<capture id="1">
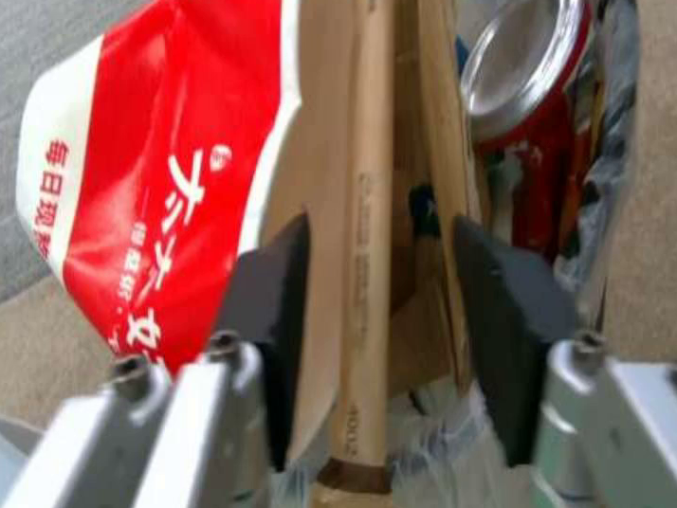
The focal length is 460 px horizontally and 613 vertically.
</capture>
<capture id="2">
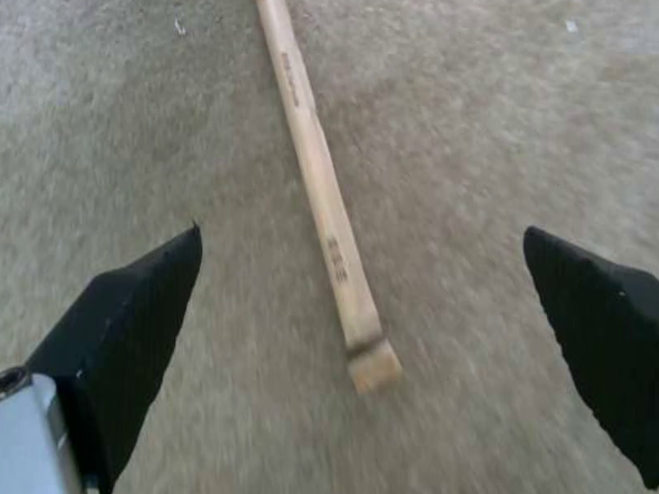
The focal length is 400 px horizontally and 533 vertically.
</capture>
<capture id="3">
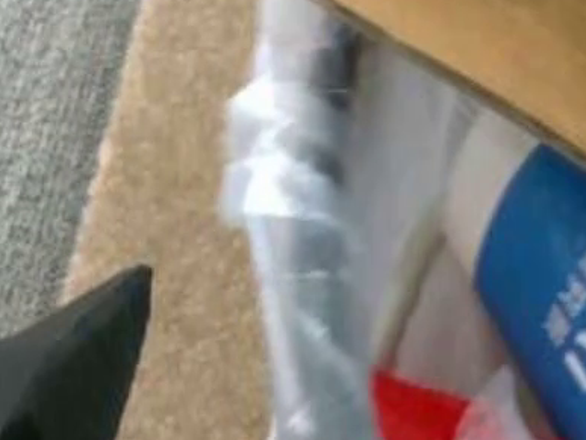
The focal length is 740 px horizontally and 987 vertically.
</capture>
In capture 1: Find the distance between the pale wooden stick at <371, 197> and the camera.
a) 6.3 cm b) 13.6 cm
b) 13.6 cm
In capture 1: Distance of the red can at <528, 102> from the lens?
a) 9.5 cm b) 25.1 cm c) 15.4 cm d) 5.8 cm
c) 15.4 cm
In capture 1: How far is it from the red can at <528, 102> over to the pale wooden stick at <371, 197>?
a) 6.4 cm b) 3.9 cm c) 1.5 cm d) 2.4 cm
a) 6.4 cm
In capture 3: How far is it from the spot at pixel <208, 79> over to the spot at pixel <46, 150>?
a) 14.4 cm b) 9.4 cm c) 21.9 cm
b) 9.4 cm
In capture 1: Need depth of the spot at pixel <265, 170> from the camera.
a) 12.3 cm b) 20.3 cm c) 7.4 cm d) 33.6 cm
a) 12.3 cm
